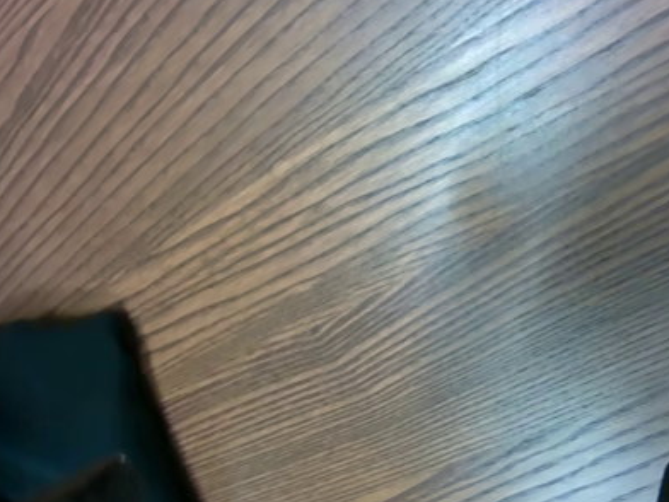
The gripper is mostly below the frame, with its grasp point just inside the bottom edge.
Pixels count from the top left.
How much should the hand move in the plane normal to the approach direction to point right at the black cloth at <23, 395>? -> 21.8 cm left, 11.9 cm down.
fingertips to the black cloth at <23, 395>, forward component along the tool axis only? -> 18.7 cm.
